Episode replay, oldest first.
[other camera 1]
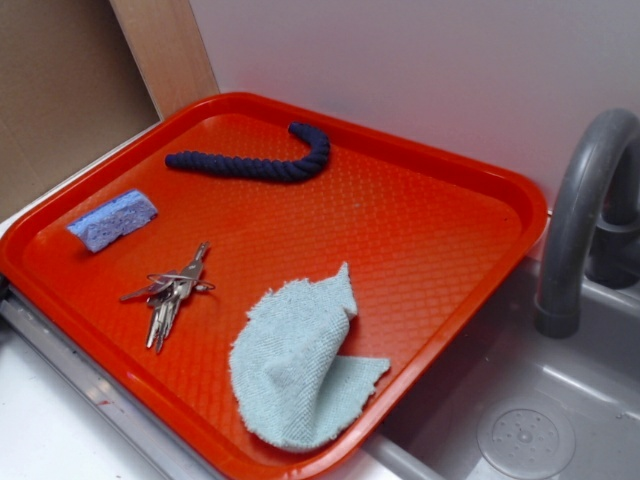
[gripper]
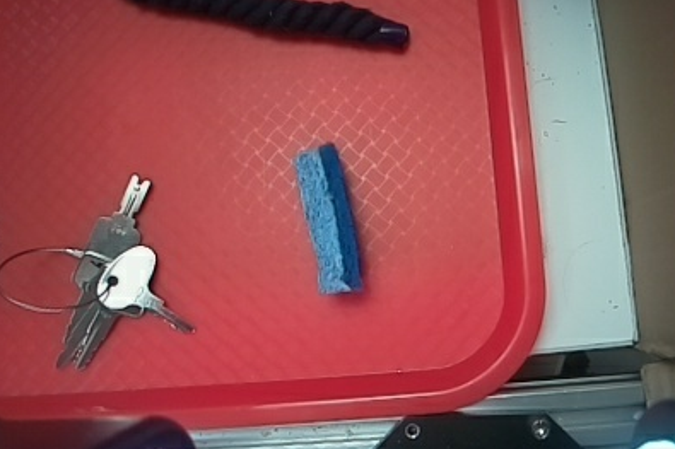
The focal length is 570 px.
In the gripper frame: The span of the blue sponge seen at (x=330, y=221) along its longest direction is 0.073 m.
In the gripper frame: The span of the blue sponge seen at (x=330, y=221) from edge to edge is 0.023 m.
